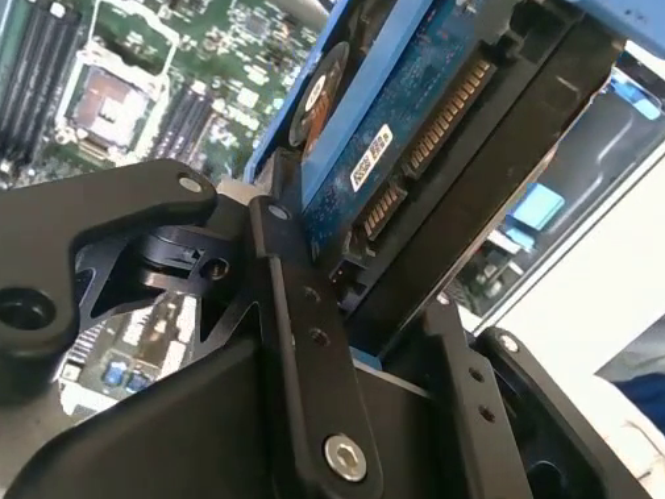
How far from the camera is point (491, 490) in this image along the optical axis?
2.83 inches

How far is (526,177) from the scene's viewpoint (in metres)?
0.091

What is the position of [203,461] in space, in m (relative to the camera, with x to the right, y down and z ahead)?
(-0.016, 0.025, 0.063)

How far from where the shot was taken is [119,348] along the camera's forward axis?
0.438 metres

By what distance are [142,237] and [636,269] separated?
1.957 feet

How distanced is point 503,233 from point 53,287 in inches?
12.55

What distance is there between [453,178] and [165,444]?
0.209 ft

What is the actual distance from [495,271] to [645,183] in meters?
0.240

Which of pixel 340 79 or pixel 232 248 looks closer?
pixel 232 248

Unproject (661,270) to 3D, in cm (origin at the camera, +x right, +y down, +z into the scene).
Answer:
(35.7, 2.2, 57.1)

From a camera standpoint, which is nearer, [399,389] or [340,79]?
[399,389]

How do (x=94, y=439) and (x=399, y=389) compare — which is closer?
(x=94, y=439)

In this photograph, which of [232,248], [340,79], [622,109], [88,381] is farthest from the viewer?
[88,381]

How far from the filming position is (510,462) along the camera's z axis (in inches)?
3.09

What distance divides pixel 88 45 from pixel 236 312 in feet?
1.279

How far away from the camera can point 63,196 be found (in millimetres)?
81

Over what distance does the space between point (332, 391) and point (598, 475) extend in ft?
0.164

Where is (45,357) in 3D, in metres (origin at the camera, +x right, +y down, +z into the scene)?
(-0.034, 0.013, 0.061)

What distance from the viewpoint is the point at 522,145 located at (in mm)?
89

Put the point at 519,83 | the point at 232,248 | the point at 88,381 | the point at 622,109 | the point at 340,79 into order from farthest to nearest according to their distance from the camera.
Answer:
the point at 88,381
the point at 622,109
the point at 340,79
the point at 232,248
the point at 519,83

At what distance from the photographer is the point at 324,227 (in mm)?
115

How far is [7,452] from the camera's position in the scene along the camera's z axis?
0.187 ft

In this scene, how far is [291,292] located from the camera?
0.088 metres
